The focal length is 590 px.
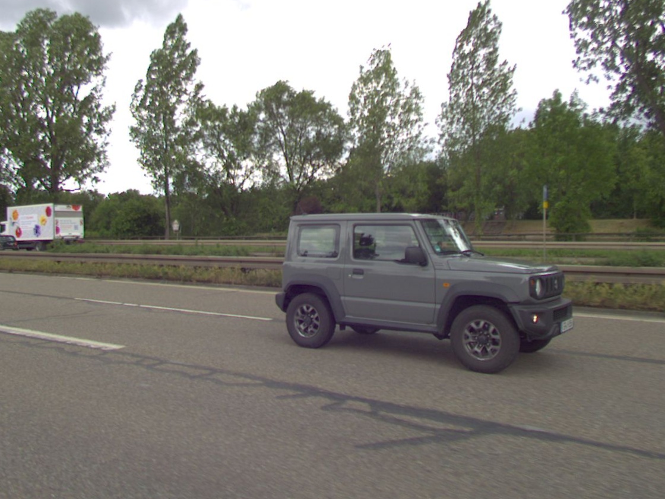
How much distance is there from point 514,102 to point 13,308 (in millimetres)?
32367

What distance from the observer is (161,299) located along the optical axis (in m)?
12.3

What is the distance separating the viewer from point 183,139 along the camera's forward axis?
47.7 metres

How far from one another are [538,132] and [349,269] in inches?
1210

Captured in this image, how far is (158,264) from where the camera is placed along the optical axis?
18322mm

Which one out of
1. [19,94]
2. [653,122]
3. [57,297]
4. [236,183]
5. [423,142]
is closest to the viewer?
[57,297]

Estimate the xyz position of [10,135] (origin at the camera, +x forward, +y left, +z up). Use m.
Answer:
(55.74, 32.01, 10.97)

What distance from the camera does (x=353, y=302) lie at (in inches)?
281

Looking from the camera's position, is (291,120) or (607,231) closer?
(607,231)

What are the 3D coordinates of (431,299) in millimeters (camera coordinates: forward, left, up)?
(7720, -1241, -615)

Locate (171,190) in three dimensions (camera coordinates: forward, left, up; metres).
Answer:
(52.82, 14.75, 5.21)

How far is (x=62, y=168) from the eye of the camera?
2622 inches

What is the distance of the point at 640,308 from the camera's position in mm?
10618

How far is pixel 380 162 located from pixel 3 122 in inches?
1642

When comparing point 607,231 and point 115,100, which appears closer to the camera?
point 607,231

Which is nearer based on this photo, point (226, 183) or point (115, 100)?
point (226, 183)

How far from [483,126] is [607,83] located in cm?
670

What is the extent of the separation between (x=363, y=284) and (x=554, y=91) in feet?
113

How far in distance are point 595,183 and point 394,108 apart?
13.2 meters

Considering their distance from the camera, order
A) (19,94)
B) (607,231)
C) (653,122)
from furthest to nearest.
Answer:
(19,94) > (653,122) > (607,231)

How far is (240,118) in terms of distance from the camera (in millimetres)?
47971

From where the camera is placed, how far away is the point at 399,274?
7247 millimetres

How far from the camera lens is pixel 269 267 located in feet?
26.2
